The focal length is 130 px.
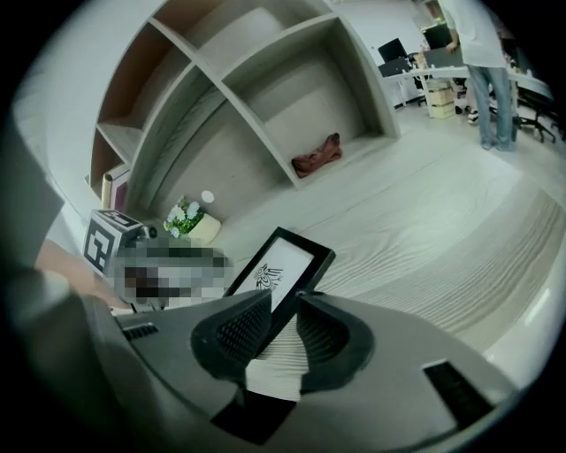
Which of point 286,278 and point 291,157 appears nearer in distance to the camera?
point 286,278

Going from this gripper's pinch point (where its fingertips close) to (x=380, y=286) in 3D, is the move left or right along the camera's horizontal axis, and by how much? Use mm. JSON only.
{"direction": "right", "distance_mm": 97}

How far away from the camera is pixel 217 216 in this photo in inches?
20.04

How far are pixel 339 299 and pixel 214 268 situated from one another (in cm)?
14.3

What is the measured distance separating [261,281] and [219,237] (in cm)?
31.4

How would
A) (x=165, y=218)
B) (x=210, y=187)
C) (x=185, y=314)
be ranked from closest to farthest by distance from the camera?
(x=185, y=314) < (x=210, y=187) < (x=165, y=218)

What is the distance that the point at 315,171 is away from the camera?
31.8 cm

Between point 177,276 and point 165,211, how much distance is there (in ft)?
1.80

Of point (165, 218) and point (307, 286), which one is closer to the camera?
point (307, 286)

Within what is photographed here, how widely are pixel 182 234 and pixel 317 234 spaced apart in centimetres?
46.1

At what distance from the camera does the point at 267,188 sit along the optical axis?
0.44m

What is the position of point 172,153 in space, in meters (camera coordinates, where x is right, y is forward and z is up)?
(-0.349, 0.322, 0.230)

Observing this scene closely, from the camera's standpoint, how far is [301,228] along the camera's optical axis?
0.21 metres

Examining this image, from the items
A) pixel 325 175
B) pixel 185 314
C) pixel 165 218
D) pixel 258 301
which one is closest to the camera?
pixel 185 314

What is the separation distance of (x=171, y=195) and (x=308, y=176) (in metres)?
0.52

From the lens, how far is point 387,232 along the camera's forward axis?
122 millimetres

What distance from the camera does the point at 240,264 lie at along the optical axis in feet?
0.82

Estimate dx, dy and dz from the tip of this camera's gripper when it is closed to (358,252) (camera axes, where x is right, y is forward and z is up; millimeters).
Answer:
(91, 25, 23)

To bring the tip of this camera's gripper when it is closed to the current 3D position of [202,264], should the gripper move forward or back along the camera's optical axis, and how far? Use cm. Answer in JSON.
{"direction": "forward", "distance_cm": 4.2}

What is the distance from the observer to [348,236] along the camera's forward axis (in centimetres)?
15.2

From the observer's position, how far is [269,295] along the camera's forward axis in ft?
0.34

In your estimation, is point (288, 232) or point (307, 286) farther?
point (288, 232)

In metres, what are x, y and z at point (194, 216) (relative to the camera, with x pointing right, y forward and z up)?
(-0.283, 0.382, 0.029)

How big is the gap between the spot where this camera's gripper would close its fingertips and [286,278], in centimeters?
5.1

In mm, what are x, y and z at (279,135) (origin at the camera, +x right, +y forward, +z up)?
(-7, 327, 249)

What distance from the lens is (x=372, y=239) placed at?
130 millimetres
